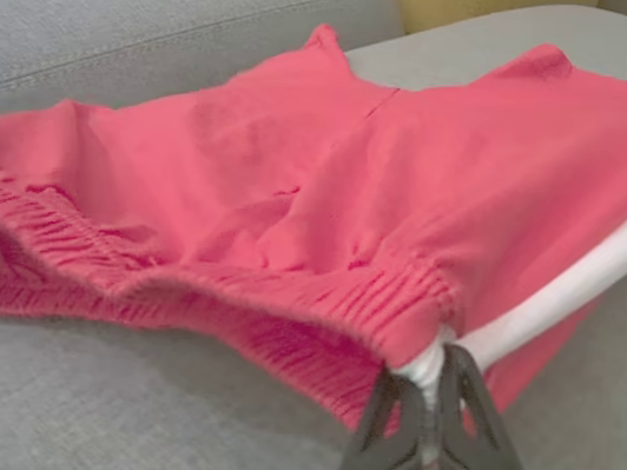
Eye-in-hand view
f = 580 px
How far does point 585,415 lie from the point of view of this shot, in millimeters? 169 millimeters or so.
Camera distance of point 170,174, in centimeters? Depth: 21.7 centimeters.
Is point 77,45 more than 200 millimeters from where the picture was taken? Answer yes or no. yes
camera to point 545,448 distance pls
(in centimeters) About 16.0 centimeters from the camera.
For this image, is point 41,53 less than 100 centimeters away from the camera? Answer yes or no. yes
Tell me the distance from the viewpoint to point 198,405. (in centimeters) That's 17.3 centimeters.
